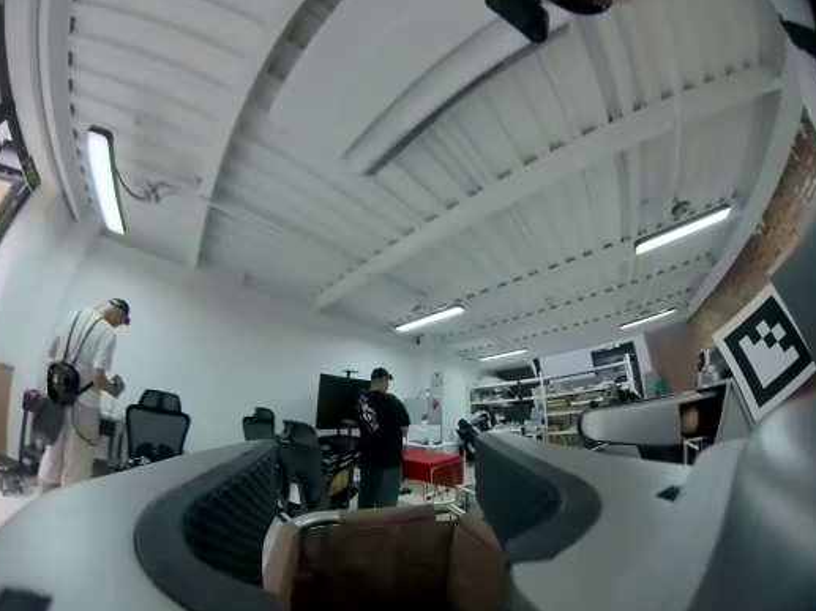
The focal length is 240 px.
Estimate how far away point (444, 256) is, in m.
2.71
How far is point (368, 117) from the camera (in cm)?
103.6
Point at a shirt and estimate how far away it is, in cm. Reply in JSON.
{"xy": [381, 412], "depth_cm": 224.3}
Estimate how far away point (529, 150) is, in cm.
138.4
